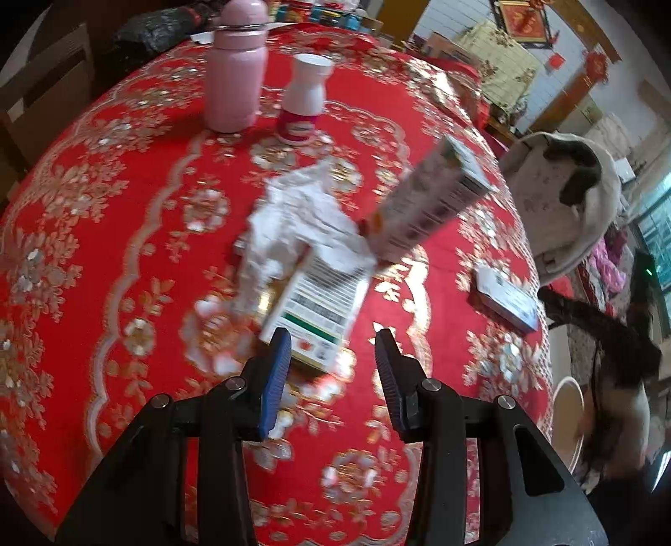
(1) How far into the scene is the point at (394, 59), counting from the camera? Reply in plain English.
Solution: I'd estimate 47.5 centimetres.
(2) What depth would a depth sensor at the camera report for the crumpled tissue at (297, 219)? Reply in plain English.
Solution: About 18.9 centimetres from the camera.
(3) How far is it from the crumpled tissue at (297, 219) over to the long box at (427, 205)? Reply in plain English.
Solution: Approximately 9.6 centimetres.
